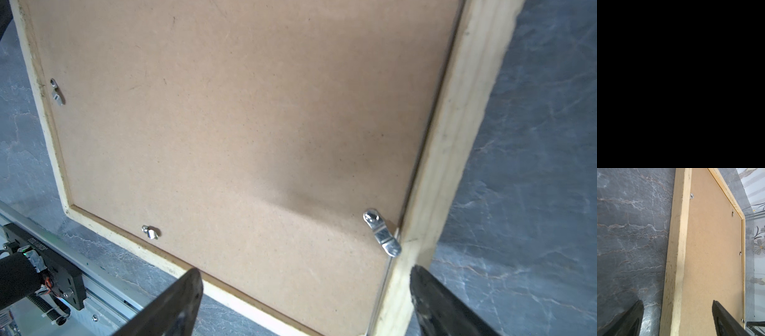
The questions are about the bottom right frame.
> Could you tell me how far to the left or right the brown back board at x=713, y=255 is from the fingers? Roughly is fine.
Looks like 8 cm to the right.
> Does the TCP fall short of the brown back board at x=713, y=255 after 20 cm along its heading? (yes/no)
no
